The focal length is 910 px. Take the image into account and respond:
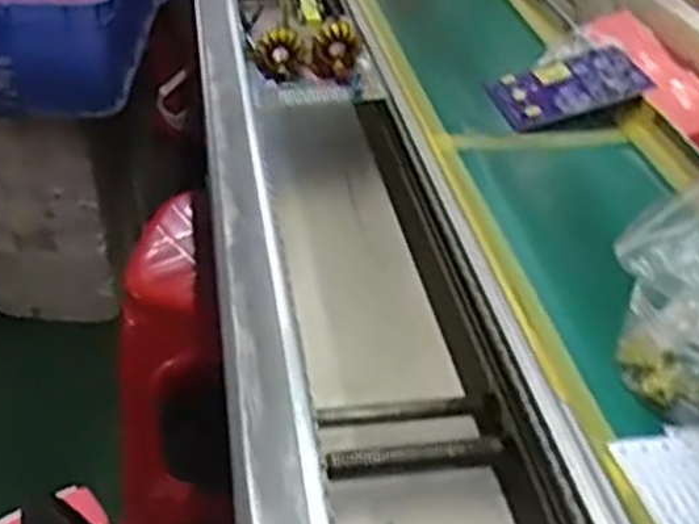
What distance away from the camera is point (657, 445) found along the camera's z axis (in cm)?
51.2

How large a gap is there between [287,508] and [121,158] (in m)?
1.224

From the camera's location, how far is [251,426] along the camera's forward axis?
1.716 feet

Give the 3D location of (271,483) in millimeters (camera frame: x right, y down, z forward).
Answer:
(-42, 120, 488)

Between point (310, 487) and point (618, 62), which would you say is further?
point (618, 62)

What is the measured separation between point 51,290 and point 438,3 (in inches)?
36.41

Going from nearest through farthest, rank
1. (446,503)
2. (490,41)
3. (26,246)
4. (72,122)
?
(446,503) → (490,41) → (72,122) → (26,246)

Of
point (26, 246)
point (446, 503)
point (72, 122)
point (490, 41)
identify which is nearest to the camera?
point (446, 503)

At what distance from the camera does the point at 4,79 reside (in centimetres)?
136.3

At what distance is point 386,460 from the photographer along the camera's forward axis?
61.4 centimetres

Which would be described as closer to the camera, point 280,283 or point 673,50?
point 280,283

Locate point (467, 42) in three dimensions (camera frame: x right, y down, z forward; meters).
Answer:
(0.150, -0.284, 1.211)

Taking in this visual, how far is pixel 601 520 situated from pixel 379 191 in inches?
20.68

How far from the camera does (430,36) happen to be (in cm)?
122.2

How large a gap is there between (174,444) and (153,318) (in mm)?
185

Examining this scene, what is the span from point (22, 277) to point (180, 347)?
0.655 m

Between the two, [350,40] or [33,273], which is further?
[33,273]

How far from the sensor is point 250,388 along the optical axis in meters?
0.543

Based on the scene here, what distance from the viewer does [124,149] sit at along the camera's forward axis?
62.44 inches

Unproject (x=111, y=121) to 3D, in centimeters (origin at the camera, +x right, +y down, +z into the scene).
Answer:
(-39.4, -23.3, 147.8)

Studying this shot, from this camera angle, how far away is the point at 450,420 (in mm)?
667

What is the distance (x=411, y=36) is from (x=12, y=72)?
0.611 metres

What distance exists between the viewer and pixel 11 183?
5.092ft
